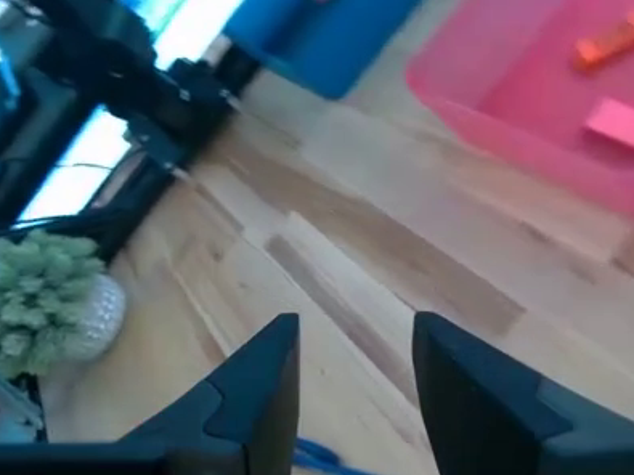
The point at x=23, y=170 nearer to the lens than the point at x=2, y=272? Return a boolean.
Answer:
false
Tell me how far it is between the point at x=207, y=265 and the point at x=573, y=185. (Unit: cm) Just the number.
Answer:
33.9
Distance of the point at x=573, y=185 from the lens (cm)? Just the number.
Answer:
31.8
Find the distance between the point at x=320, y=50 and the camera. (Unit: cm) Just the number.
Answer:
47.0
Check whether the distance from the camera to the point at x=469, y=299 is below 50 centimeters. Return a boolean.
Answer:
true
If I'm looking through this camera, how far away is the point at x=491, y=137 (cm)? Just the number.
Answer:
34.5
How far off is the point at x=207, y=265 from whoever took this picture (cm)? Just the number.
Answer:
51.9
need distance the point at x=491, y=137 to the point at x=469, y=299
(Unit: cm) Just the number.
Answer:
10.8
